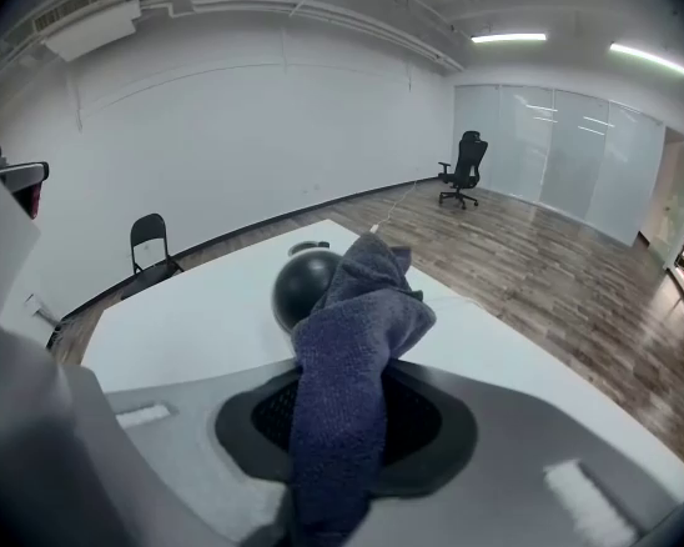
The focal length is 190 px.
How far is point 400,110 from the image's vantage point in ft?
8.016

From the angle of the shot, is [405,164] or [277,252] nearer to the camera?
[277,252]

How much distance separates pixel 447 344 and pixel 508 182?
4.316m

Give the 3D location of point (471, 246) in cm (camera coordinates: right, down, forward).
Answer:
(121.6, -24.6, 155.0)

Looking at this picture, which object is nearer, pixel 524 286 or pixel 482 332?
pixel 482 332

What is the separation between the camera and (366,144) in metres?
2.543

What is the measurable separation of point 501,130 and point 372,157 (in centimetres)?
258.1

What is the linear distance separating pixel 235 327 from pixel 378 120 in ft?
11.019

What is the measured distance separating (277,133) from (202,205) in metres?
1.256

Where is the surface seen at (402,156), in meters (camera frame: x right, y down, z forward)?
(1.087, -2.115, 2.975)

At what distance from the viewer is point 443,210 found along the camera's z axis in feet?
7.427

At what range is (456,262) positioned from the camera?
55.03 inches

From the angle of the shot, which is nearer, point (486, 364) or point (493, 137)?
point (486, 364)

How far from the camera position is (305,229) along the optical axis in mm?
433

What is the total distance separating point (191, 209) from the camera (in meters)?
1.844

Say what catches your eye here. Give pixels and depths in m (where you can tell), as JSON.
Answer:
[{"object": "cloth", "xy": [356, 364]}, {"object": "table", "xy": [182, 314], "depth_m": 0.240}]

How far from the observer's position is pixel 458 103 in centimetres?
258.7

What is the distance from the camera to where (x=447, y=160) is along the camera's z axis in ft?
11.295
